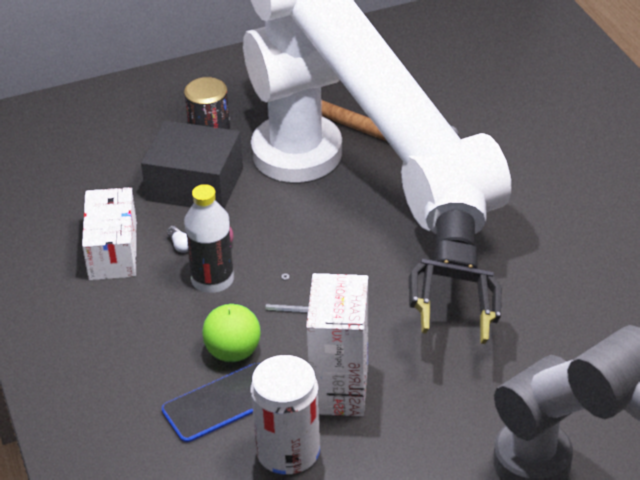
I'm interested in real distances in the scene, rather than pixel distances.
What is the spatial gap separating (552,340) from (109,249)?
25.23 inches

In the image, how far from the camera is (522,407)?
5.627 ft

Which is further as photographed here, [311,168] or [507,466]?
[311,168]

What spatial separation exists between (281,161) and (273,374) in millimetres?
558

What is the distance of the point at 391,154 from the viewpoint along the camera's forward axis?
7.576 feet

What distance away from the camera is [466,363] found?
1.97 m

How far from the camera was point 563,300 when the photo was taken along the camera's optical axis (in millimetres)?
2054

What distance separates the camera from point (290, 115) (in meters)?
2.21

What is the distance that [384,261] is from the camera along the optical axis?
6.967 feet

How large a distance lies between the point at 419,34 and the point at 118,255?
0.77 metres

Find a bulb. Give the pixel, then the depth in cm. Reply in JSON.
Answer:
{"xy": [178, 239], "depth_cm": 213.2}

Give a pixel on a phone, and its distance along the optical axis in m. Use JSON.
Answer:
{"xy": [212, 405], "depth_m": 1.913}

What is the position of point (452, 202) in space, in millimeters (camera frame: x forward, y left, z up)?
(1983, -182, 52)

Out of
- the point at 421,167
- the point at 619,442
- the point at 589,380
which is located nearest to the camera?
the point at 589,380

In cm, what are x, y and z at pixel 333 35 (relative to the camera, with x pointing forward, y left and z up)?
(202.3, -1.9, 28.7)

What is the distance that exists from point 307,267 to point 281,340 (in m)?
0.15

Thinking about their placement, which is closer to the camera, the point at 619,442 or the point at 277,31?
the point at 619,442

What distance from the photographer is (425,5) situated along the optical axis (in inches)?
103.43

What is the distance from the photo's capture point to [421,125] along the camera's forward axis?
79.42 inches
